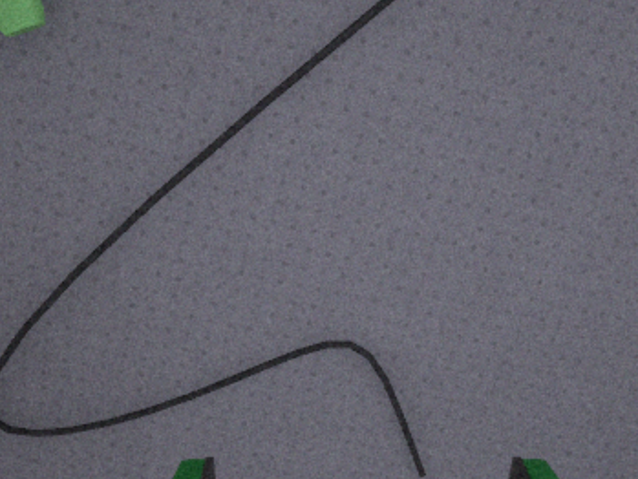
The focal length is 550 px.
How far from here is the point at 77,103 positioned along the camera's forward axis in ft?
0.771

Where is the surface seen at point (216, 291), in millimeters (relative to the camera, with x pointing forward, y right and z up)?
(267, -50, -25)

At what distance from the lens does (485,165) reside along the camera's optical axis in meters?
0.251

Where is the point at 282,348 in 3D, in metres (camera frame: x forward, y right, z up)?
(0.279, -0.019, -0.055)

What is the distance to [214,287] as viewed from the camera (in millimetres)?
266

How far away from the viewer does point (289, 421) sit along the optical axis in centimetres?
29.5

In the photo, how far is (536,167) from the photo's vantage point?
0.252 metres

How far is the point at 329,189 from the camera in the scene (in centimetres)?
25.2

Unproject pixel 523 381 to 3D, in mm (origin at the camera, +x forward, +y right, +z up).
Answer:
(292, 108, -75)

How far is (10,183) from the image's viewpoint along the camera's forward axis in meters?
0.245

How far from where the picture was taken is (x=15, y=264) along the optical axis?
25.8 cm

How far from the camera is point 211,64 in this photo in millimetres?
232
